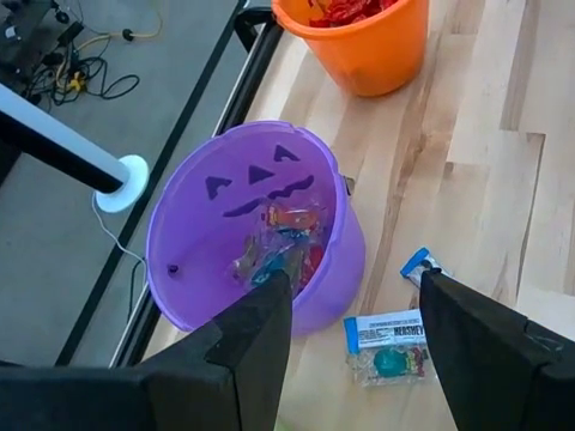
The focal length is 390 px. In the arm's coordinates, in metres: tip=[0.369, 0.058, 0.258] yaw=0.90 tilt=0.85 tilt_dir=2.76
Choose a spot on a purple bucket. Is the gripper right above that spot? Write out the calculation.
Purple bucket: at (249, 228)
Where the gripper would land: (432, 369)
Error right in the image ≈ -0.174 m
Error up in the image ≈ 0.149 m
Image right, in the arm's axes = (cos(yaw), sin(yaw)) = (cos(0.90), sin(0.90)) = (0.622, 0.783)
Image up, in the arm's axes = (-sin(yaw), cos(yaw)) = (-0.783, 0.622)
Move = error right × image right + error up × image up = -0.174 × (0.622, 0.783) + 0.149 × (-0.783, 0.622) = (-0.225, -0.044) m
Target = tip + move = (0.369, 0.058) + (-0.225, -0.044) = (0.144, 0.014) m
Distance to move = √((-0.225)² + (-0.044)²) = 0.229 m
Lined up (within 0.02 m)? 0.229 ≥ 0.02, so no
